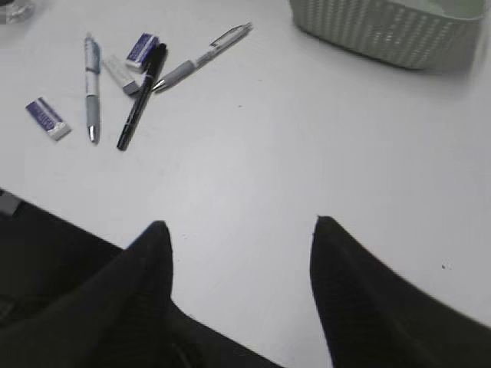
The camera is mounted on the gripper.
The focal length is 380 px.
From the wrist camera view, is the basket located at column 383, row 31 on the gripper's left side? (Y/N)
N
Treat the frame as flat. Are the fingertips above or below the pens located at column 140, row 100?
below
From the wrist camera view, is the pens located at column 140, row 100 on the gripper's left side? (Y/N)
Y
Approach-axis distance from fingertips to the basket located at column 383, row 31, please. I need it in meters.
0.297 meters
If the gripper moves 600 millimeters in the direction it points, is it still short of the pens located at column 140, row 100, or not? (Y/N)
N
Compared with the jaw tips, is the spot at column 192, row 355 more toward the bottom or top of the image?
bottom
